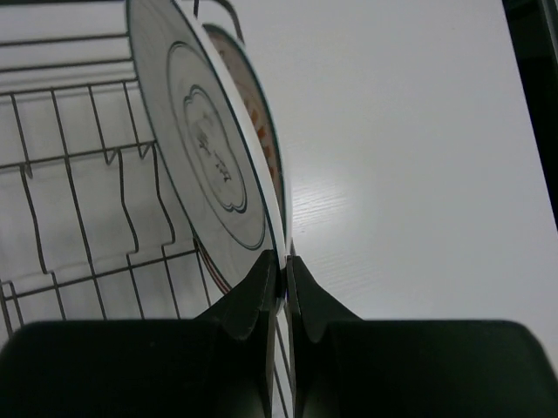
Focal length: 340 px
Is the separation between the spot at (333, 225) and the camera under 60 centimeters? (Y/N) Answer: Y
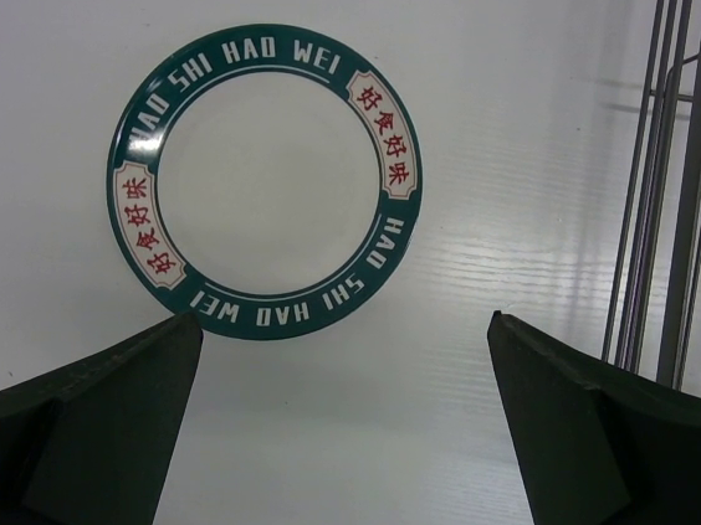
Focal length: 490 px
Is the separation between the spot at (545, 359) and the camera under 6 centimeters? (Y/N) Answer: N
